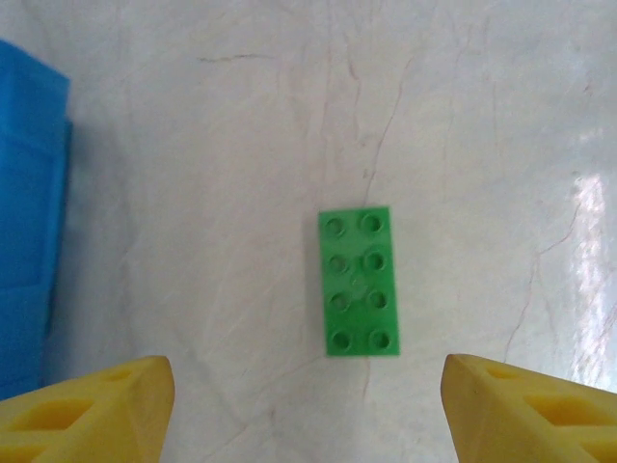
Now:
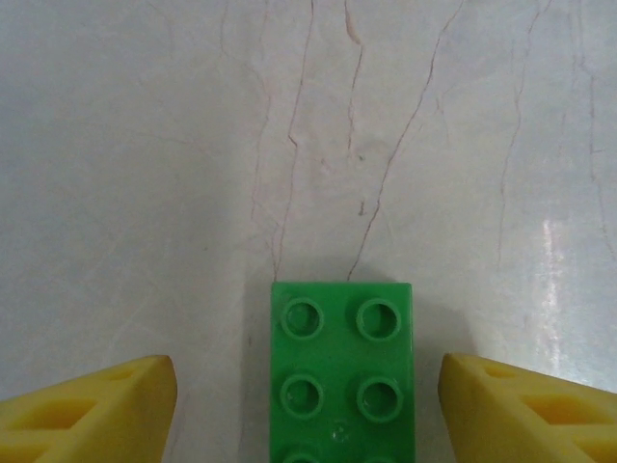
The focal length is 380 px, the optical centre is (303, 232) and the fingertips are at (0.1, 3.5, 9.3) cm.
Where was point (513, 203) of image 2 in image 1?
[451, 163]
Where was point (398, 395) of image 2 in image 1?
[384, 258]
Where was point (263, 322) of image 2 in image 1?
[313, 238]
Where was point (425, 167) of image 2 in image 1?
[400, 147]
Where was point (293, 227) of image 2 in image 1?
[327, 187]
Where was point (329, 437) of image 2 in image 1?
[352, 283]
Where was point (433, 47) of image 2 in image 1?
[400, 78]
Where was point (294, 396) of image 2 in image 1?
[333, 265]
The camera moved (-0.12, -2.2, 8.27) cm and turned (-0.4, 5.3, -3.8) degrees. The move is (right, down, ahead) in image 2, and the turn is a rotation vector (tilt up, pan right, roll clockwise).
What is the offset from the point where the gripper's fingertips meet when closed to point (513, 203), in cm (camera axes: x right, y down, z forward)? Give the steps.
Match in image 1: (451, 163)
Lens distortion: small
Without the rotation = (451, 163) rotated by (0.4, -5.3, 3.8) degrees = (416, 171)
Disparity in x = 416 - 513 = -97 px
Pixels from centre = 416 - 303 = 113 px
Depth = (focal length × move right - pixels from centre × move ahead) / disparity = (380 × (-0.12) - 113 × 8.27) / (-97) = (-45.6 - 934.51) / (-97) = -980.11 / (-97) = 10.1 cm
Right of the camera = (x - centre x) × depth / focal length = (513 - 303) × 10.1 / 380 = 5.6 cm
Down from the camera = (y - centre y) × depth / focal length = (203 - 232) × 10.1 / 380 = -0.8 cm
From the fingertips = (right, down, depth) - fingertips = (5.6, -0.8, 10.1) - (0.1, 3.5, 9.3) = (5.5, -4.3, 0.8) cm
Would closing now pinch that exact spot? no
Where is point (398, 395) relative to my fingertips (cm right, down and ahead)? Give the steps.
Match in image 1: (384, 258)
Lens distortion: small
Without the rotation = (384, 258) rotated by (0.4, -5.3, 3.8) degrees = (346, 259)
Disparity in y = 259 - 395 = -136 px
Pixels from centre = 259 - 232 = 27 px
Depth = (focal length × move down - pixels from centre × move ahead) / disparity = (380 × (-2.2) - 27 × 8.27) / (-136) = (-836 - 223.29) / (-136) = -1059.29 / (-136) = 7.8 cm
Right of the camera = (x - centre x) × depth / focal length = (398 - 303) × 7.8 / 380 = 1.9 cm
Down from the camera = (y - centre y) × depth / focal length = (395 - 232) × 7.8 / 380 = 3.3 cm
From the fingertips = (right, down, depth) - fingertips = (1.9, 3.3, 7.8) - (0.1, 3.5, 9.3) = (1.8, -0.2, -1.5) cm
Would closing now pinch that exact spot? yes
